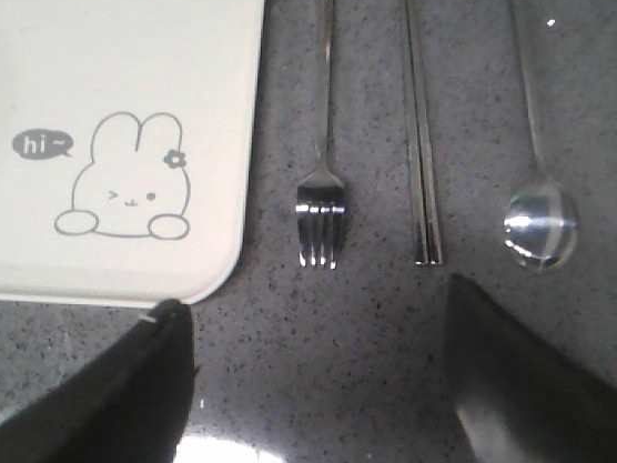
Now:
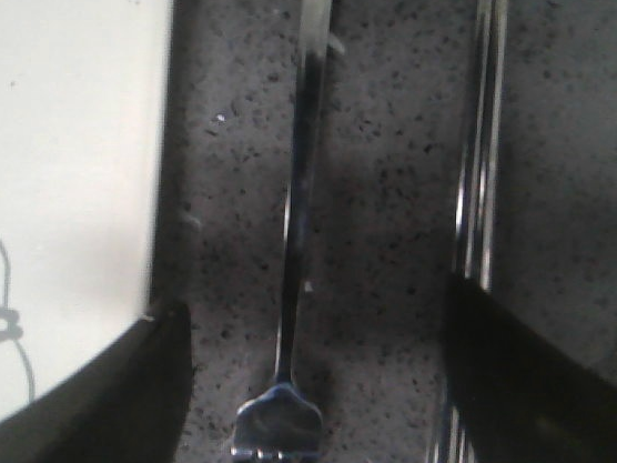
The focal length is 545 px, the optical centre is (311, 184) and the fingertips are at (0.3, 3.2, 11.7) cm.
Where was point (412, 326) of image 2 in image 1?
[391, 158]
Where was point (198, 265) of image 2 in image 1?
[274, 132]
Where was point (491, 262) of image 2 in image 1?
[429, 123]
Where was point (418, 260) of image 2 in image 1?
[390, 125]
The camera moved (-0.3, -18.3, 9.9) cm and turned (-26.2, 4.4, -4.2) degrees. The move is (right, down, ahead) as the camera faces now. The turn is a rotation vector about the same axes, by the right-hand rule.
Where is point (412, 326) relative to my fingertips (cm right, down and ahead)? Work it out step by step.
In image 1: (391, 158)
Lens distortion: small
Without the rotation = (391, 158) rotated by (26.2, -4.4, 4.2) degrees = (368, -110)
Parallax in y = -110 − 326 = -436 px
Pixels from centre = -110 − 184 = -294 px
Depth = (focal length × move down − pixels from centre × move ahead) ÷ parallax = (545 × (-18.3) − (-294) × 9.9) ÷ (-436) = (-9973.5 − (-2910.6)) ÷ (-436) = -7062.9 ÷ (-436) = 16.2 cm
Right of the camera = (x − centre x) × depth ÷ focal length = (412 − 311) × 16.2 ÷ 545 = 3.0 cm
Down from the camera = (y − centre y) × depth ÷ focal length = (326 − 184) × 16.2 ÷ 545 = 4.2 cm
From the fingertips = (right, down, depth) − fingertips = (3.0, 4.2, 16.2) − (0.3, 3.2, 11.7) = (2.7, 1.0, 4.5) cm
Between the fingers? no
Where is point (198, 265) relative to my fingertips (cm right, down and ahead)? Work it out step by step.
In image 1: (274, 132)
Lens distortion: small
Without the rotation = (274, 132) rotated by (26.2, -4.4, 4.2) degrees = (236, -159)
Parallax in y = -159 − 265 = -424 px
Pixels from centre = -159 − 184 = -343 px
Depth = (focal length × move down − pixels from centre × move ahead) ÷ parallax = (545 × (-18.3) − (-343) × 9.9) ÷ (-424) = (-9973.5 − (-3395.7)) ÷ (-424) = -6577.8 ÷ (-424) = 15.5 cm
Right of the camera = (x − centre x) × depth ÷ focal length = (198 − 311) × 15.5 ÷ 545 = -3.2 cm
Down from the camera = (y − centre y) × depth ÷ focal length = (265 − 184) × 15.5 ÷ 545 = 2.3 cm
From the fingertips = (right, down, depth) − fingertips = (-3.2, 2.3, 15.5) − (0.3, 3.2, 11.7) = (-3.5, -0.9, 3.8) cm
Between the fingers? no
